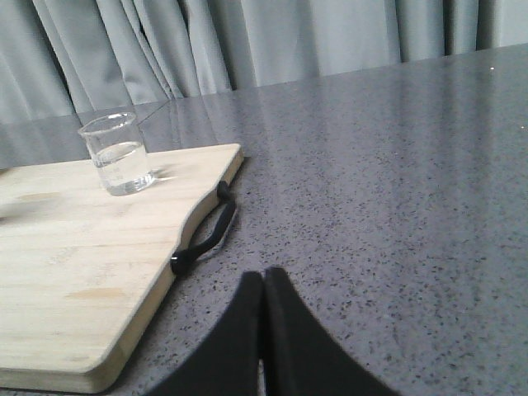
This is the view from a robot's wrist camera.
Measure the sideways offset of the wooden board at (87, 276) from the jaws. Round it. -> Approximately 4 in to the left.
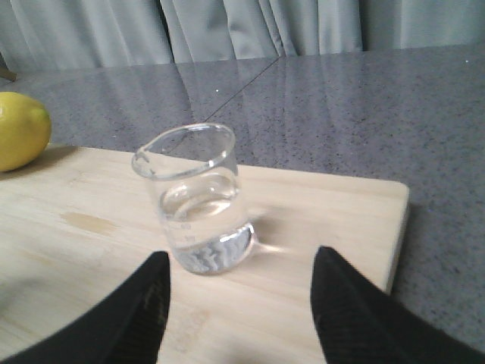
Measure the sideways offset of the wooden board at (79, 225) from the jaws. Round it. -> Approximately 4 in to the left.
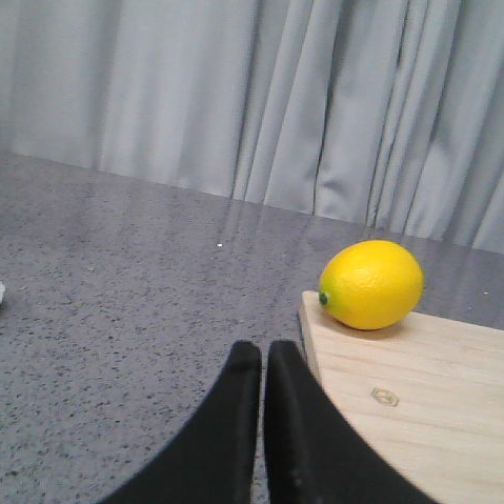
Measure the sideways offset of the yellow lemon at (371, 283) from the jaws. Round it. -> Approximately 3 in to the right.
